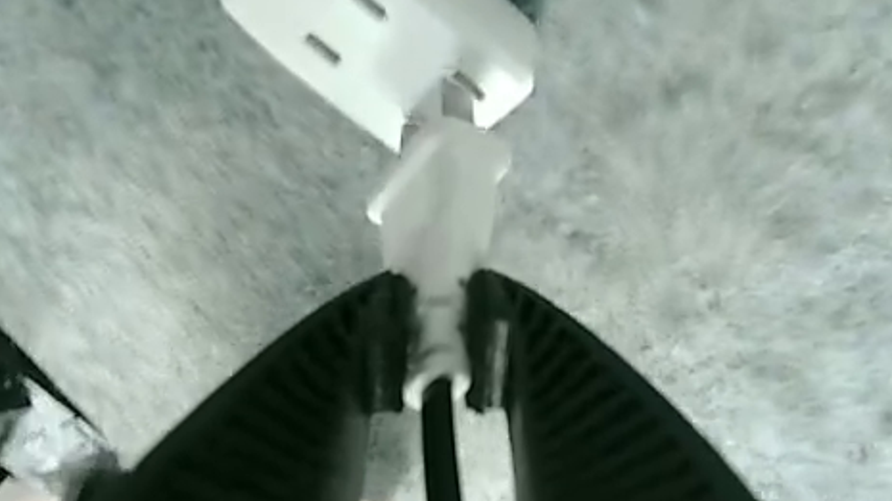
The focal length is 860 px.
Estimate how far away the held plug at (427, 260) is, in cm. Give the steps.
Physical span ≈ 4.0 cm
Edges: (403, 393), (454, 117)
Apparent span = √((454 - 403)² + (393 - 117)²) = 281 px
Depth = focal length × physical span / apparent span = 860 × 4.0 / 281 = 12.2 cm
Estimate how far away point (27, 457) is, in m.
0.243
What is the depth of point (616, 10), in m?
0.154
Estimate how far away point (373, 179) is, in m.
0.180
